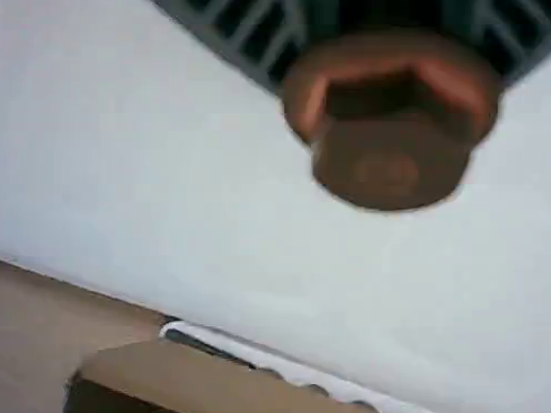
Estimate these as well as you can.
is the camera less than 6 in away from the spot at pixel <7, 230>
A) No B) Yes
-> A
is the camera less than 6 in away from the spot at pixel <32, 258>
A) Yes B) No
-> B
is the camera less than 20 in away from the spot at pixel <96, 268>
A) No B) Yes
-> B
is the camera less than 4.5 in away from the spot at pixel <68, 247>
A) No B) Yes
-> A
